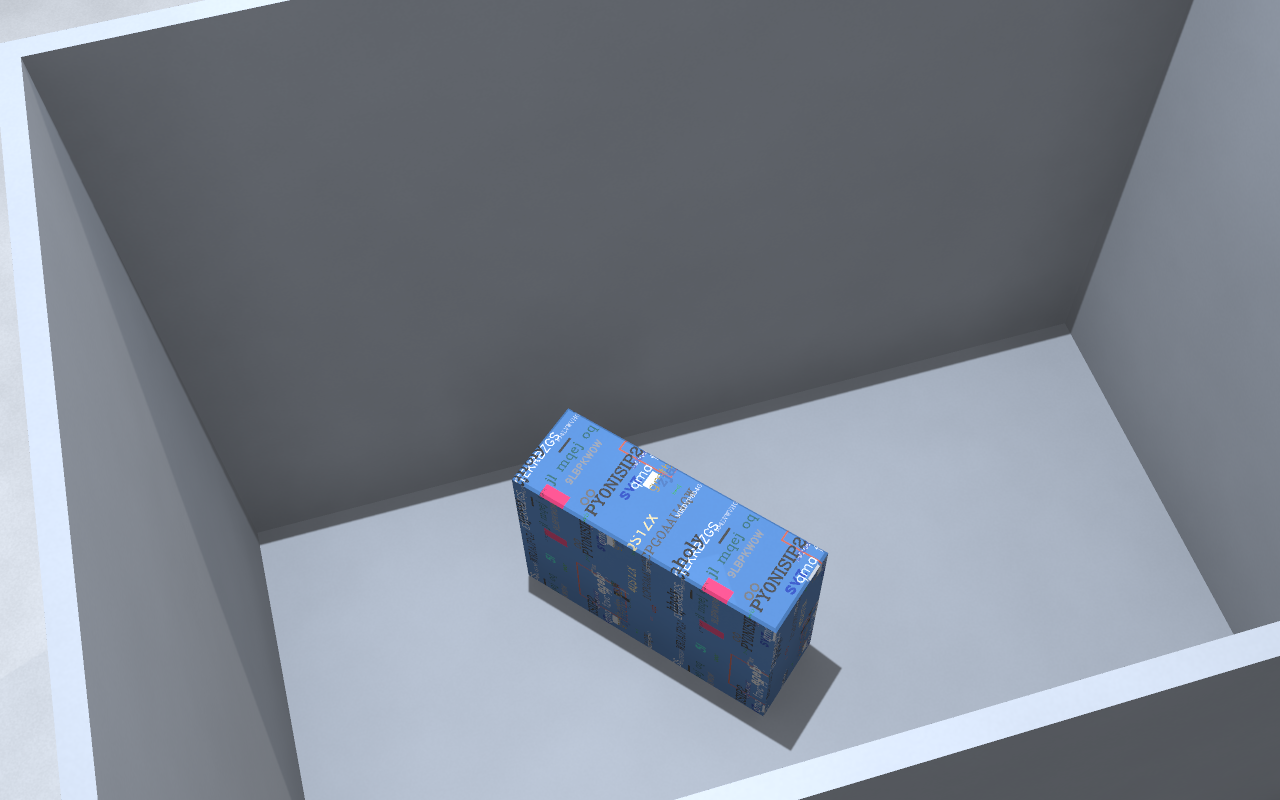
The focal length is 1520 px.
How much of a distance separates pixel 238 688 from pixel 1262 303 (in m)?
0.291

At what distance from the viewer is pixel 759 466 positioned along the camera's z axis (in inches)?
20.12

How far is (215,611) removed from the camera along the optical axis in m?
0.381

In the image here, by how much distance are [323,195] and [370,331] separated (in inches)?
2.37

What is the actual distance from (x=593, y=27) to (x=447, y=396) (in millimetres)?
148

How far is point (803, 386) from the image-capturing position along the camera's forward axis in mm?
524

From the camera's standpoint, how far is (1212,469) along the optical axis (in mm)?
463

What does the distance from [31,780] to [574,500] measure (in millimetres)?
189

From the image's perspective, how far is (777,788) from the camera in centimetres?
23.2

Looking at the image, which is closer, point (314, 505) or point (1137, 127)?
point (1137, 127)

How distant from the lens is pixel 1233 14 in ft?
1.290

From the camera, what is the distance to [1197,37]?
0.412 meters

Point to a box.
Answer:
(668,560)

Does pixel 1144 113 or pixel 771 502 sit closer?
pixel 1144 113

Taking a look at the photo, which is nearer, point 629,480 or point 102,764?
point 102,764

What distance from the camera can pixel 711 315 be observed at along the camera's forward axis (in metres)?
0.471

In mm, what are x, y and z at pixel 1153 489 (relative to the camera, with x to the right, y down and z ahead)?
(171, 30, 504)

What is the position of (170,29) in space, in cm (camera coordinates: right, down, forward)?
(-10.0, -7.9, 32.2)
